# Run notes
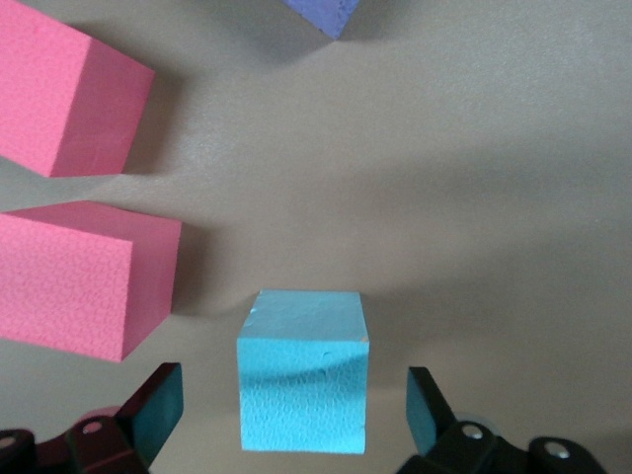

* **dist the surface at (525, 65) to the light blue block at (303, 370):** 19.1 centimeters
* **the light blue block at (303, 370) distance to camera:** 17.0 centimeters
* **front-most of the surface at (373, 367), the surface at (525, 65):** the surface at (525, 65)
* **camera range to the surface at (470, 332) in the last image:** 23.0 centimeters
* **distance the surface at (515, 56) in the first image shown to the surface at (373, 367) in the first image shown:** 19.2 centimeters
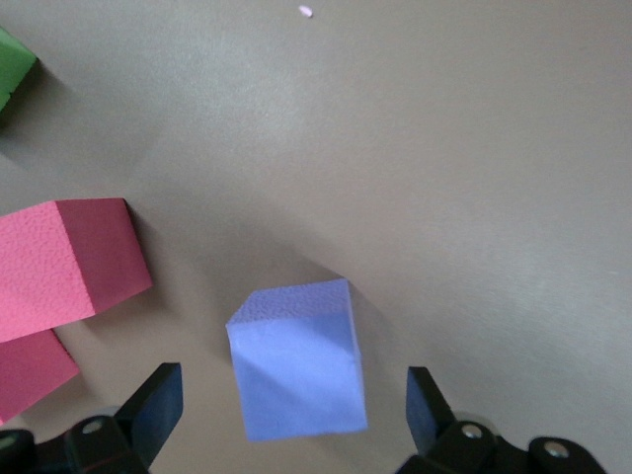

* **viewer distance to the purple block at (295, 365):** 18.0 centimeters
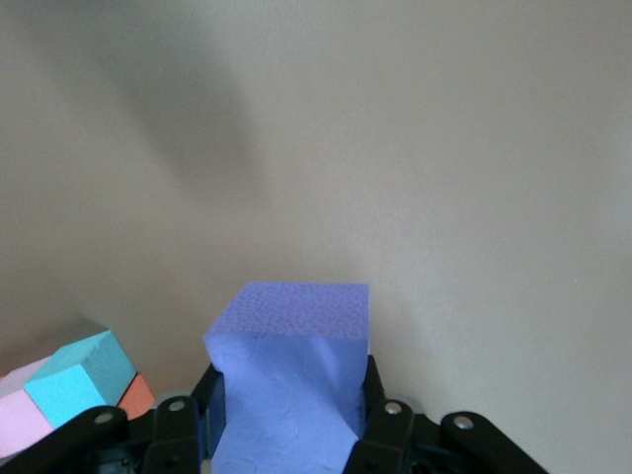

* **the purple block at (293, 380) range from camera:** 13.5 centimeters
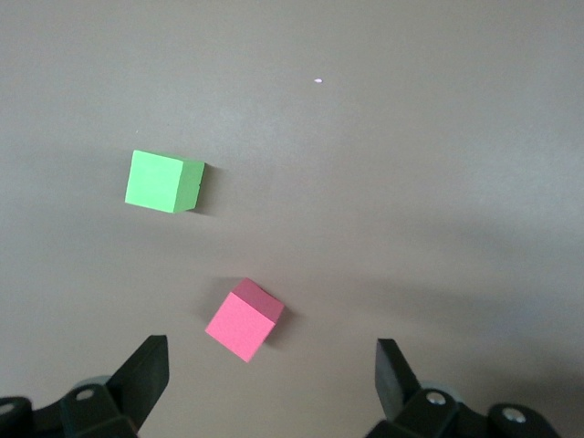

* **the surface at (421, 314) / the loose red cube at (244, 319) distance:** 20.9 centimeters
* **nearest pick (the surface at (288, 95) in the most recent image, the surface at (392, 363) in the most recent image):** the surface at (392, 363) in the most recent image
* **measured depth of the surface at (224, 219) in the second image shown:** 23.5 centimeters
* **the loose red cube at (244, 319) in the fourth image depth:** 39.2 centimeters
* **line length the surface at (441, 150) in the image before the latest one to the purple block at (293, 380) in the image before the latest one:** 30.1 centimeters
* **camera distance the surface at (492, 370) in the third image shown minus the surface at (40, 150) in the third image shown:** 11.0 centimeters
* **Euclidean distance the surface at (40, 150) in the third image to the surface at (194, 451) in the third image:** 36.4 centimeters
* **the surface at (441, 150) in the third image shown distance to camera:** 37.0 centimeters
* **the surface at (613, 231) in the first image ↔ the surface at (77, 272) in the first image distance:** 27.9 centimeters
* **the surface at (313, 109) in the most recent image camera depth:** 40.7 centimeters
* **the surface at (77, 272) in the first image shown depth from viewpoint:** 16.7 centimeters
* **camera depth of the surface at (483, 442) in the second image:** 9.9 centimeters
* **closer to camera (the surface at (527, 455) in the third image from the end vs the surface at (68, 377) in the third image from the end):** the surface at (527, 455) in the third image from the end
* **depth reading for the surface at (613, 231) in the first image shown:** 21.6 centimeters
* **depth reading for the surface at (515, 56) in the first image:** 19.8 centimeters
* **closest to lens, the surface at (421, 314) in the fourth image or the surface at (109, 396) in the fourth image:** the surface at (109, 396) in the fourth image
